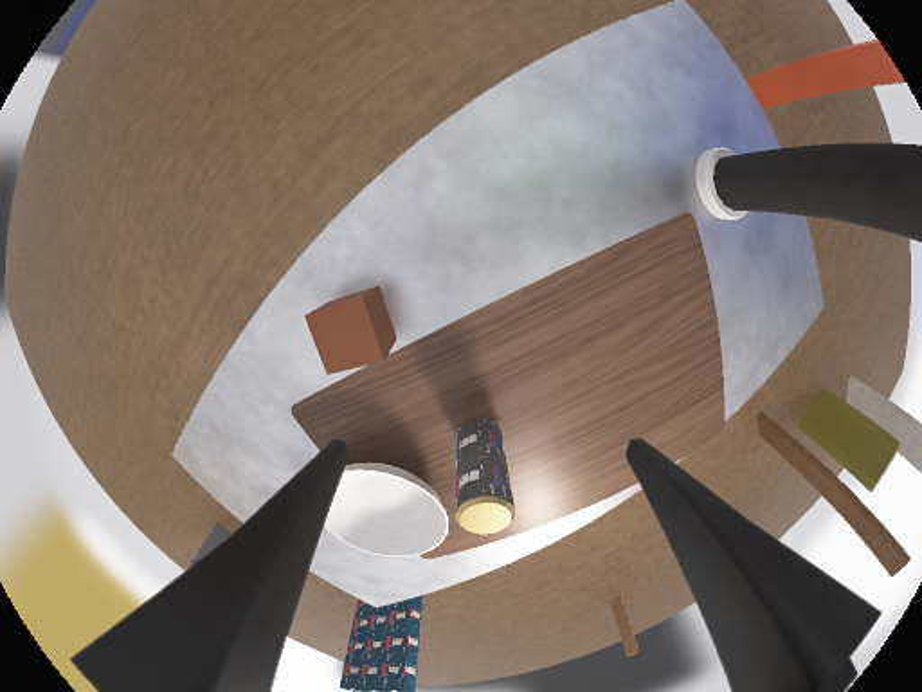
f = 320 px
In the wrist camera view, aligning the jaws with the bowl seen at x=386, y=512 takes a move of 120 millimeters to the left and 319 millimeters down.
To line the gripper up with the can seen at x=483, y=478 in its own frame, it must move 144 millimeters down.
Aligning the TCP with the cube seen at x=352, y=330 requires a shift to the left.
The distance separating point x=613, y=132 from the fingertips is 344 millimeters.
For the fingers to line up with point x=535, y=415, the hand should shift 80 millimeters to the right.
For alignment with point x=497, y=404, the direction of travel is right.
